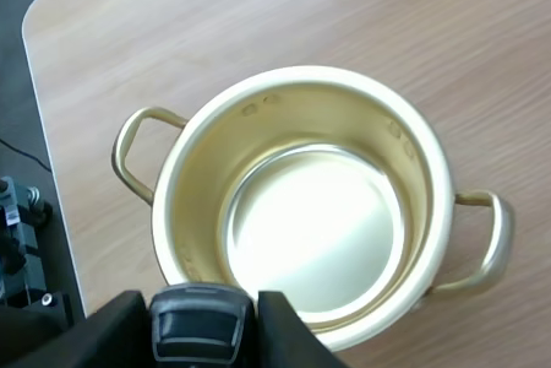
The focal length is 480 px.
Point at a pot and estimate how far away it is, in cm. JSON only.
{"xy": [304, 187], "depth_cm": 32.0}
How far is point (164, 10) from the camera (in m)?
0.418
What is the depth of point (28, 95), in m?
1.312
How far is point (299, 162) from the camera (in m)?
0.330
